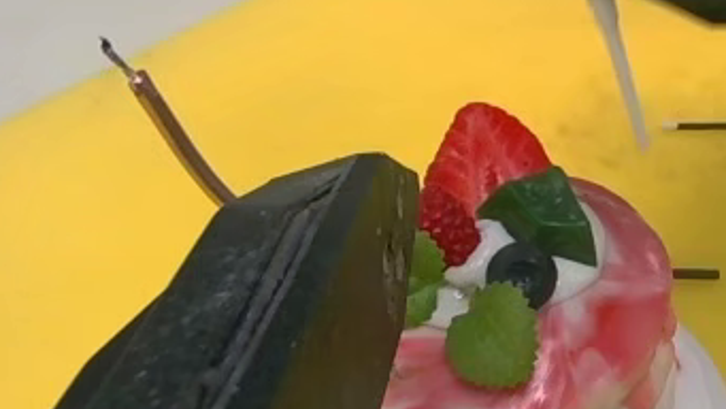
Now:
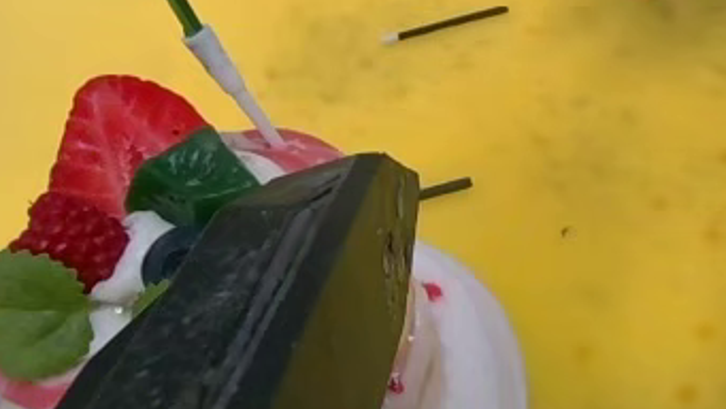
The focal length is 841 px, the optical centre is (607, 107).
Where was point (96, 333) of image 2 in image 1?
[438, 305]
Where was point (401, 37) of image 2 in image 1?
[679, 127]
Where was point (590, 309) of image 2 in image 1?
out of view
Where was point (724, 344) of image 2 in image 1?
out of view
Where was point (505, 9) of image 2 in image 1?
out of view
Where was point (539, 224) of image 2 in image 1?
out of view
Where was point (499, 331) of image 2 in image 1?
out of view
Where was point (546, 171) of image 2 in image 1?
out of view
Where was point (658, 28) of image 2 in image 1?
out of view
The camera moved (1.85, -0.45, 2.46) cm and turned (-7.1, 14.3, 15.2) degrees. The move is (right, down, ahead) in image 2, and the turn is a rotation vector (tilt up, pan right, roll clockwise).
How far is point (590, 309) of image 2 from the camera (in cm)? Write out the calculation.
Same point in image 1: out of view, so can't triangulate
Depth by eye ≈ 22.5 cm
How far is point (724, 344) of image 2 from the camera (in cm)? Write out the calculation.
Same point in image 1: out of view, so can't triangulate
Depth by eye ≈ 21.5 cm
